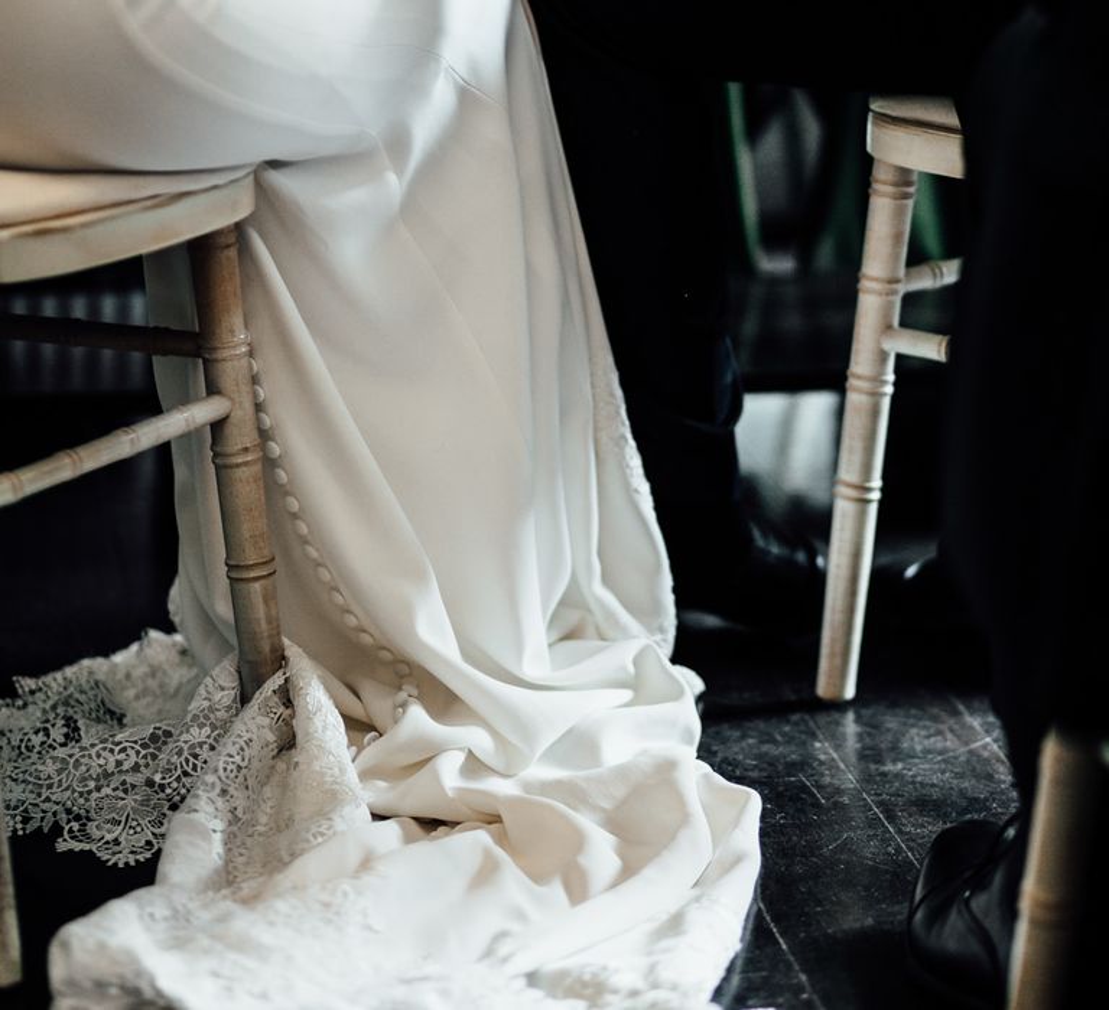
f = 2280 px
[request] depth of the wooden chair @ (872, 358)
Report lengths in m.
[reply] 1.73 meters.
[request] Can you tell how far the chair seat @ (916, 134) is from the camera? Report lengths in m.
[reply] 1.64 meters.
